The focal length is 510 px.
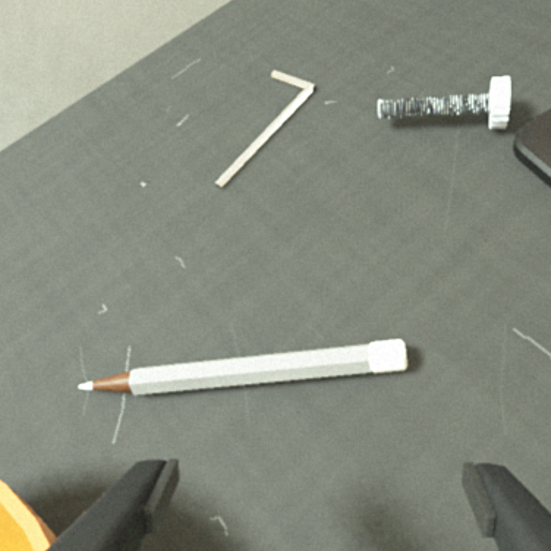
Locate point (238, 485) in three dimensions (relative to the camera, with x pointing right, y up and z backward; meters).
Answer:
(-0.011, -0.064, -0.156)

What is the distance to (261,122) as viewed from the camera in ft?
0.78

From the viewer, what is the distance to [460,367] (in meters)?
0.15

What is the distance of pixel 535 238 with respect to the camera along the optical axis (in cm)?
17.0

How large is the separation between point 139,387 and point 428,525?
10.0cm

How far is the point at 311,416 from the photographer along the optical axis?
6.33 inches

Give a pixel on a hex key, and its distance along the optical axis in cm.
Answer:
(271, 126), 23.0 cm

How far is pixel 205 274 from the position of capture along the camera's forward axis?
20.1 cm

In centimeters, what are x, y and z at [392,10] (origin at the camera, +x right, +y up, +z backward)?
(6.0, 13.6, -25.7)

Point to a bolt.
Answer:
(479, 104)

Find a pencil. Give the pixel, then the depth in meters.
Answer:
[258, 370], 0.164 meters

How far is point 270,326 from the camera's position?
18.2cm

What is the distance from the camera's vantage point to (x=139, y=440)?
0.17 metres

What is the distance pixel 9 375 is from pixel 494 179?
0.20m

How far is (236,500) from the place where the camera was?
154mm
